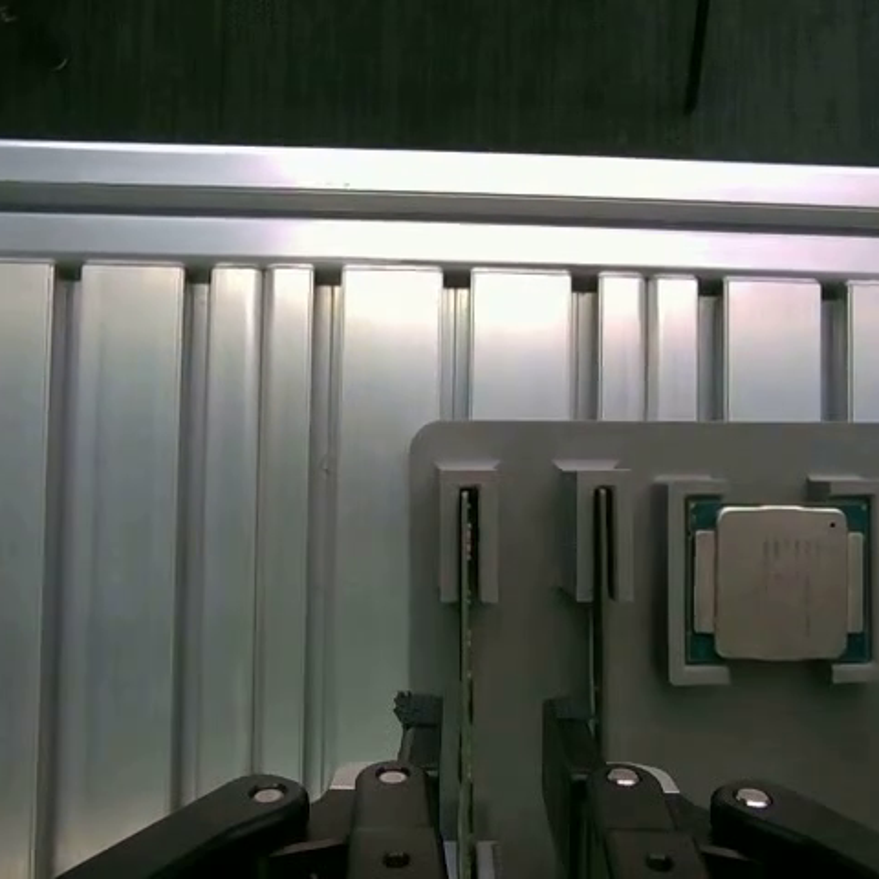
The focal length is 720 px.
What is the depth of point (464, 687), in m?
0.194
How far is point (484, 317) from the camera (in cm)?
22.3
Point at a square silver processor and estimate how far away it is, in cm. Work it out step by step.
Position in the image: (782, 577)
Endpoints: (781, 506), (781, 660)
Size in the image = 660 - 506 = 154 px
True size ~ 4.3 cm
Depth = focal length * true size / size in the image = 720 * 4.3 / 154 = 20.1 cm
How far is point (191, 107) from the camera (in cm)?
105.6
